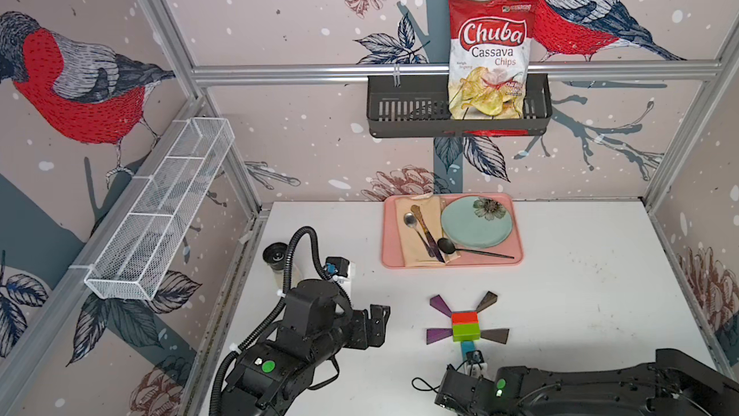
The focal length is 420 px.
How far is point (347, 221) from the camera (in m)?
1.207
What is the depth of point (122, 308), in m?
0.762
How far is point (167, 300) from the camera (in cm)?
88.8
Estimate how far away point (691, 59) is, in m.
0.944
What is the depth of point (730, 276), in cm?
95.7
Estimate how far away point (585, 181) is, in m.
1.228
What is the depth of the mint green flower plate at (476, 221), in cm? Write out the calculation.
Physical span ≈ 19.6 cm
Endpoints: (442, 221), (511, 221)
Apparent span = 511 − 442 = 69 px
Depth = focal length × physical span / apparent span = 420 × 19.6 / 69 = 119.3 cm
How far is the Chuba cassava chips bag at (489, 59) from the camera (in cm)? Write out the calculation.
Physical span ≈ 16.6 cm
Endpoints: (449, 59), (529, 59)
Apparent span = 529 − 449 = 80 px
Depth = focal length × physical span / apparent span = 420 × 16.6 / 80 = 87.2 cm
